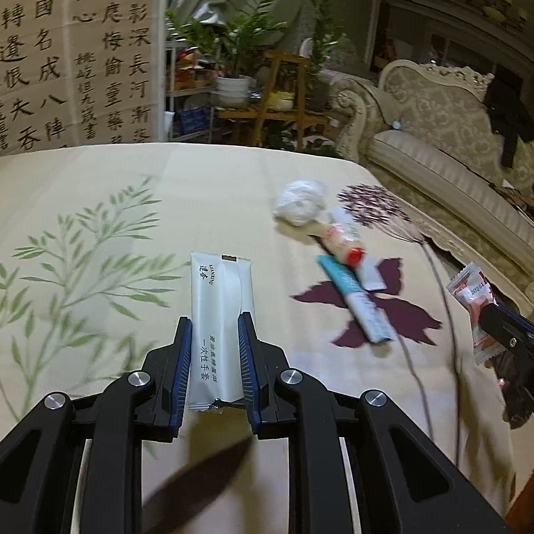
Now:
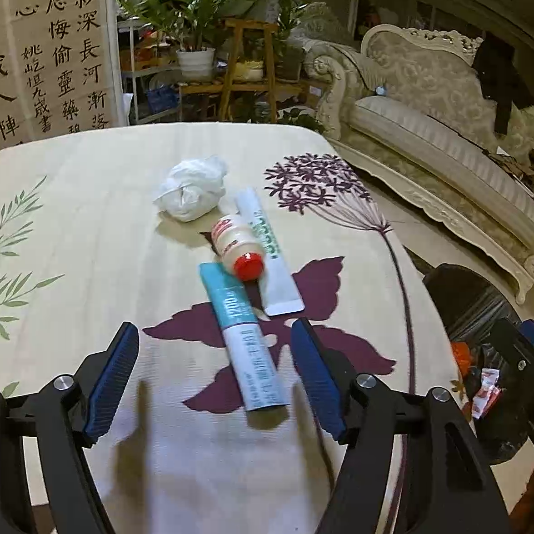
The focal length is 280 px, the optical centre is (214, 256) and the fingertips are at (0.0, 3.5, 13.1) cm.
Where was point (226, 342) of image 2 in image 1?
[348, 304]
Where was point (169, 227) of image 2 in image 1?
[285, 229]
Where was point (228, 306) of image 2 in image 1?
[346, 282]
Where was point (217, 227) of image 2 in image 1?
[329, 230]
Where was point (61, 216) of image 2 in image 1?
[187, 211]
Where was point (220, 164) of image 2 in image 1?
[321, 186]
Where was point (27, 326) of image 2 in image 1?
[187, 296]
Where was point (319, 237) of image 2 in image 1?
[384, 244]
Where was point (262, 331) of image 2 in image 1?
[365, 299]
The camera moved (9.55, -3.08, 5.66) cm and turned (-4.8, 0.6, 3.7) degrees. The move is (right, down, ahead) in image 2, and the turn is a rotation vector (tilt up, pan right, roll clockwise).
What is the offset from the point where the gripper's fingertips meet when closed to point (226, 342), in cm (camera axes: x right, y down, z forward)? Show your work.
Same point in image 1: (348, 304)
Lens distortion: too large to triangulate
Estimated depth ≈ 13.8 cm
Right of the camera ≈ 0.6 cm
Down from the camera ≈ 4.4 cm
Offset = (right, down, depth) − fingertips = (0.6, 4.4, 13.8) − (0.0, 3.5, 13.1) = (0.6, 0.9, 0.7) cm
Between the fingers? maybe
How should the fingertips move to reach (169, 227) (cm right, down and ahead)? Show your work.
Same point in image 1: (285, 229)
Lens distortion: small
With the camera's turn undone = (285, 229) rotated by (4.8, -0.6, -3.7) degrees = (280, 201)
Parallax in x = 280 − 169 = 111 px
Pixels from centre = 280 − 214 = 66 px
Depth = (focal length × move right − pixels from centre × move ahead) / parallax = (280 × 9.55 − 66 × 5.66) / 111 = (2674 − 373.56) / 111 = 2300.44 / 111 = 20.7 cm
Right of the camera = (x − centre x) × depth / focal length = (169 − 214) × 20.7 / 280 = -3.3 cm
Down from the camera = (y − centre y) × depth / focal length = (227 − 256) × 20.7 / 280 = -2.1 cm
Offset = (right, down, depth) − fingertips = (-3.3, -2.1, 20.7) − (0.0, 3.5, 13.1) = (-3.3, -5.6, 7.6) cm
Between the fingers? no
